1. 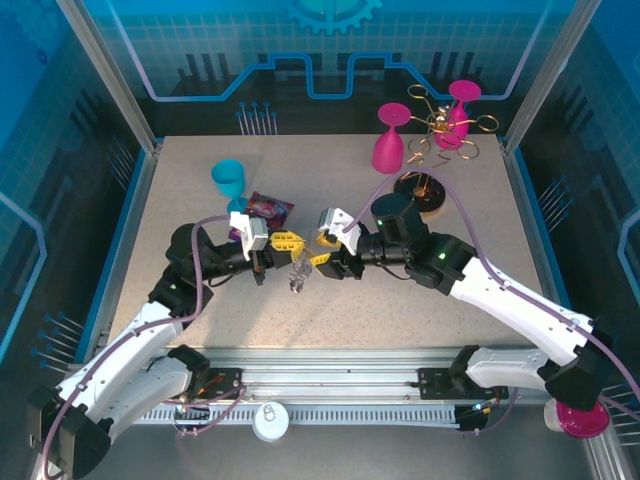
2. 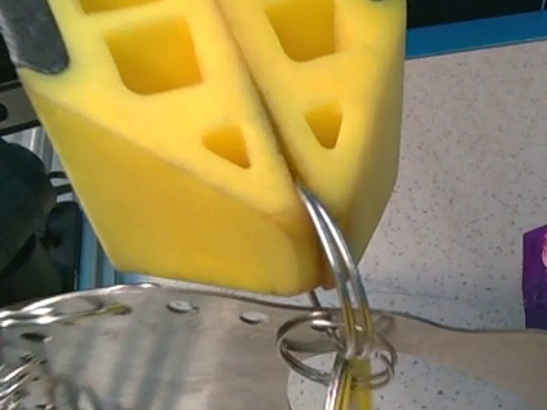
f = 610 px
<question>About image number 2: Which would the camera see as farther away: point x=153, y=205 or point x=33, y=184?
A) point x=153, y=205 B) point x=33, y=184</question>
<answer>B) point x=33, y=184</answer>
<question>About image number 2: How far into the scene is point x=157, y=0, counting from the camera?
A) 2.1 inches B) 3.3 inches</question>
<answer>B) 3.3 inches</answer>
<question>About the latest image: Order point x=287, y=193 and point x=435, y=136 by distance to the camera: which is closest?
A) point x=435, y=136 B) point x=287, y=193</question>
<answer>B) point x=287, y=193</answer>
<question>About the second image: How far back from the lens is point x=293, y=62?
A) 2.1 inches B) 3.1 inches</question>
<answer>B) 3.1 inches</answer>
